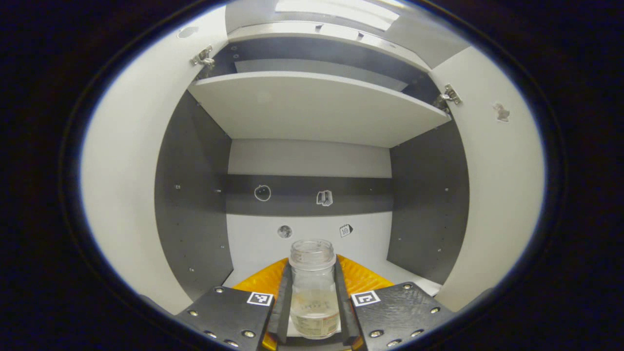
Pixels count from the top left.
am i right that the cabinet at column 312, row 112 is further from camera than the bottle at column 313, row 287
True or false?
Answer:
true
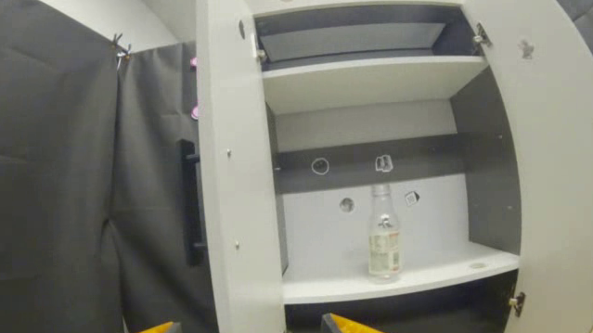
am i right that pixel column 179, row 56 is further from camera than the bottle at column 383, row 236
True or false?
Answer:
true
